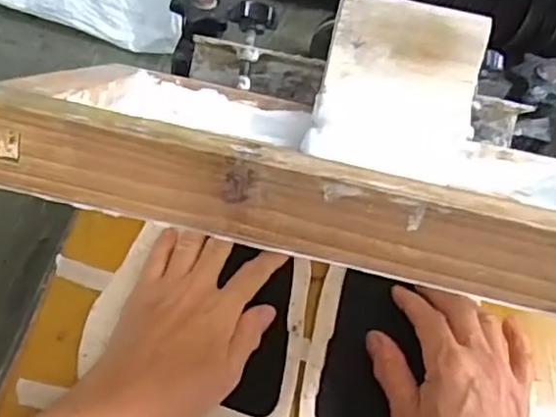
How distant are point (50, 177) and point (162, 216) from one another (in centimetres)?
4.2

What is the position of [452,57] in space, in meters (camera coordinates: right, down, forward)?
(0.113, -0.099, 0.441)

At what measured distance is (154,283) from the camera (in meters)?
0.419

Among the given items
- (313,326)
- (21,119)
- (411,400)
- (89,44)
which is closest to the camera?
(21,119)

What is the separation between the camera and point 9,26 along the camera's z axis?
25.27 inches

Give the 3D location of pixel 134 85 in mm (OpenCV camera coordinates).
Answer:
(-99, -85, 447)

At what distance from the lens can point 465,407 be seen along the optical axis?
0.384 meters

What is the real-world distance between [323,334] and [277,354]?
36 mm

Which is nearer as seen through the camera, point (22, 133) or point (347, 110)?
point (22, 133)

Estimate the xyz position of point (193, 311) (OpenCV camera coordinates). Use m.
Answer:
(-0.053, 0.064, 0.409)

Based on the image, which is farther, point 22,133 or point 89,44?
point 89,44

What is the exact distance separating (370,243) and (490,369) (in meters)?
0.203

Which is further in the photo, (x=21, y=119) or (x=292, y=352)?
(x=292, y=352)

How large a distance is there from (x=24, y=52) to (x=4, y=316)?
0.286 meters

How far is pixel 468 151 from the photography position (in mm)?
460

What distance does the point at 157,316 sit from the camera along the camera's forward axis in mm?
398

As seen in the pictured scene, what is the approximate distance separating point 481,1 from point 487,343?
1.343 ft

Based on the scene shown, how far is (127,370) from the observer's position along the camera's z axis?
0.365m

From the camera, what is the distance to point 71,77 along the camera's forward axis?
324mm

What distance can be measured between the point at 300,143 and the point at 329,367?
0.484 ft

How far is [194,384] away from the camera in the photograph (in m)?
0.385

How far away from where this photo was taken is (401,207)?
0.746ft

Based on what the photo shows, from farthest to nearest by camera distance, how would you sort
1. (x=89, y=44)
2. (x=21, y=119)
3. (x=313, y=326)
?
(x=89, y=44) → (x=313, y=326) → (x=21, y=119)
